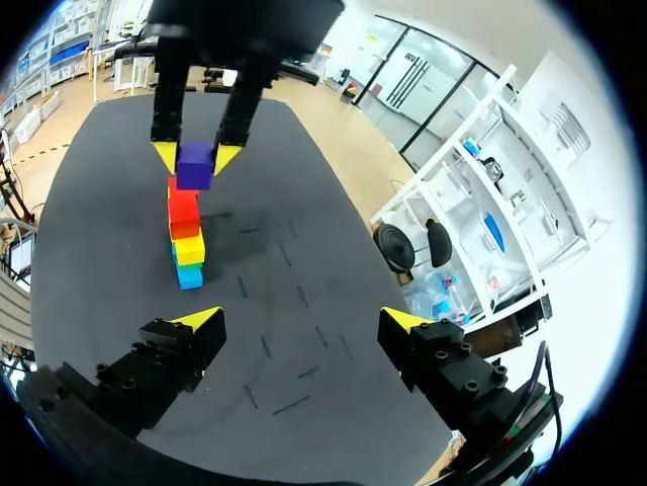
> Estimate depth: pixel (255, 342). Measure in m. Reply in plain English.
Its depth is about 0.247 metres.
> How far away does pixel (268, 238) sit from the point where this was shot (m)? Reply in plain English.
It's about 0.343 metres away.
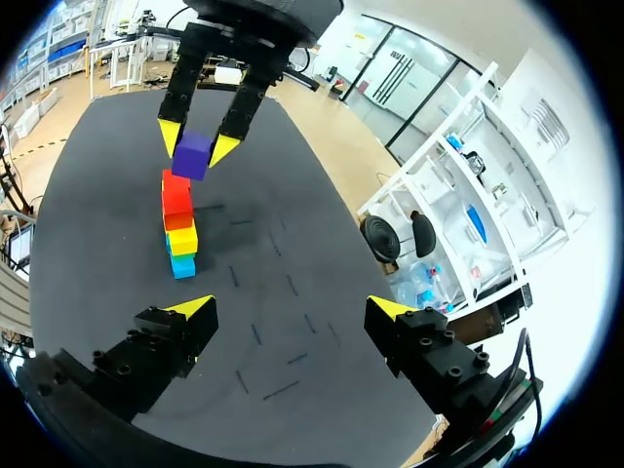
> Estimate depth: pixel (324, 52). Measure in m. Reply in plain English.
Its depth is about 2.624 metres.
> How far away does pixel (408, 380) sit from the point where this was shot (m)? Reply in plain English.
It's about 0.291 metres away.
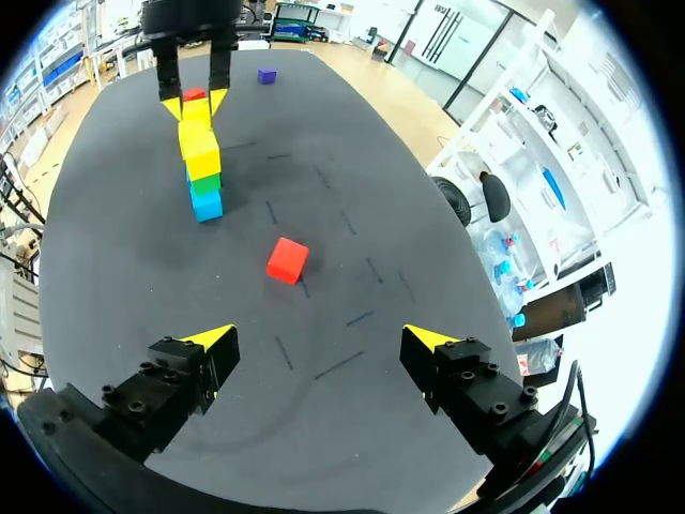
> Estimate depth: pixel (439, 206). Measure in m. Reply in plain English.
Its depth is about 0.345 metres.
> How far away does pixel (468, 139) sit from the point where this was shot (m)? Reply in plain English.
It's about 1.078 metres away.
